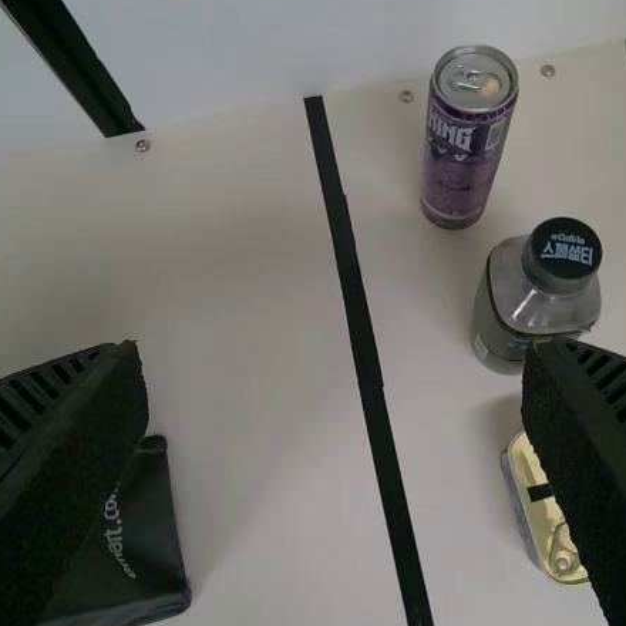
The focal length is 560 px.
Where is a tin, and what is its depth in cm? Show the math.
Position in the image: (545, 514)
Edges: (509, 444), (565, 584)
Apparent span = √((565 - 509)² + (584 - 444)²) = 151 px
Actual span ≈ 9.2 cm
Depth = focal length · actual span / apparent span = 560 · 9.2 / 151 = 34.1 cm
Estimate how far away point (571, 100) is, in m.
0.528
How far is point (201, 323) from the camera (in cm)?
46.8
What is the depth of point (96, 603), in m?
0.325
